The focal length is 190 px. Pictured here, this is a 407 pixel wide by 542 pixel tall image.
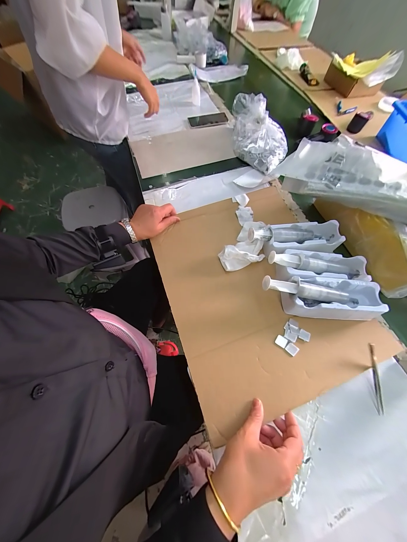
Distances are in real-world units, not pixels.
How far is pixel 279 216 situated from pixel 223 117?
0.528 meters

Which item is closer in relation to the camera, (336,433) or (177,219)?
(336,433)

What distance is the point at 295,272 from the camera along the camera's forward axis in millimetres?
413

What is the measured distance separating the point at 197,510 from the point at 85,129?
3.170 ft

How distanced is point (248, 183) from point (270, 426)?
60.4cm

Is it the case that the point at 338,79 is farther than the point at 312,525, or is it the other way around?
the point at 338,79

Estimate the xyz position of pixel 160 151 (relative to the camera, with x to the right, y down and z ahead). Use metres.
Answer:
(-0.159, -0.439, 0.684)

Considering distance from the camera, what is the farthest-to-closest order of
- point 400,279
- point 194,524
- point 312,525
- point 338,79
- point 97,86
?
point 338,79, point 97,86, point 400,279, point 312,525, point 194,524

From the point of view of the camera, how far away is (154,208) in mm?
468

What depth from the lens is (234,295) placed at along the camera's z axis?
44.7cm

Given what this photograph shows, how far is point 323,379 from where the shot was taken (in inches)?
13.25

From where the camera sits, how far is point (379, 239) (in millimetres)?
427

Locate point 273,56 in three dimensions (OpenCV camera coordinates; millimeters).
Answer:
(430, -1320, 1145)

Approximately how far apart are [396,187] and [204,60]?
3.875 ft

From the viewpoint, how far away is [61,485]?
14.1 centimetres

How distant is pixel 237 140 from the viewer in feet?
2.215

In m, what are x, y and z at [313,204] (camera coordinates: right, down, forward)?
(0.353, -0.215, 0.597)

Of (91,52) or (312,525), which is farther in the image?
(91,52)

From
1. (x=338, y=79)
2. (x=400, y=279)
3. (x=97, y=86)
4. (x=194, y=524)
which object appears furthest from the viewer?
(x=338, y=79)

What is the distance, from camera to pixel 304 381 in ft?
1.099

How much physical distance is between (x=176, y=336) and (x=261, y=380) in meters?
0.829

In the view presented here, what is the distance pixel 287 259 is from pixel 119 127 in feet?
2.420

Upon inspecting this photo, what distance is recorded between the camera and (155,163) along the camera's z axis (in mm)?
690
